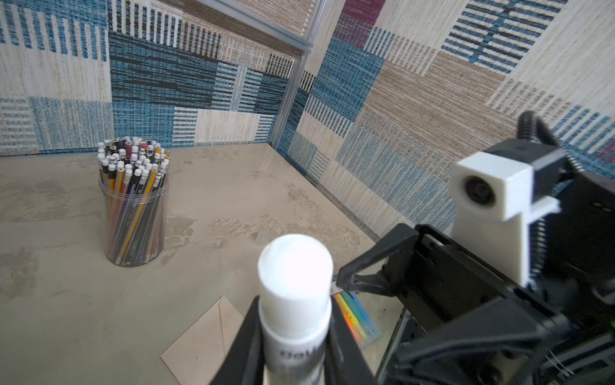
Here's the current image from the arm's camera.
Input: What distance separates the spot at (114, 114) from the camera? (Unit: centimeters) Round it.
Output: around 53 centimeters
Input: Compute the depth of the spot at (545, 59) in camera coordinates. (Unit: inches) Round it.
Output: around 17 inches
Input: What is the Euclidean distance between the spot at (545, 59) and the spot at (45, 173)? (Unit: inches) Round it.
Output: around 40 inches
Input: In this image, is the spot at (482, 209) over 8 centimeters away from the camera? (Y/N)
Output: Y
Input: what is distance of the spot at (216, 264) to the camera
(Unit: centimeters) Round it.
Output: around 42 centimeters
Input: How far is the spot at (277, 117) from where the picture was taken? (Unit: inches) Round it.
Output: around 36 inches
